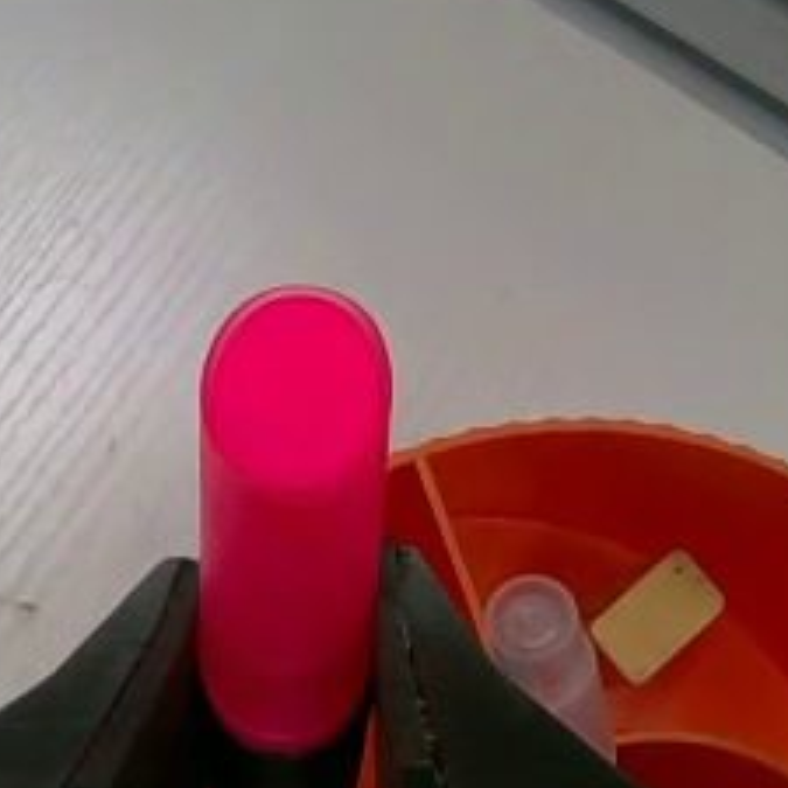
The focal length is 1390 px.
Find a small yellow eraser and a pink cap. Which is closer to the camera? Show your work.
Small yellow eraser: pixel (674, 604), depth ≈ 23.2 cm
Pink cap: pixel (302, 362), depth ≈ 10.8 cm
Depths: 10.8 < 23.2
Closer to the camera: pink cap
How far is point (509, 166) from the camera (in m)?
0.310
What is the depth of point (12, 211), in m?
0.293
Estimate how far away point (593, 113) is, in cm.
31.5
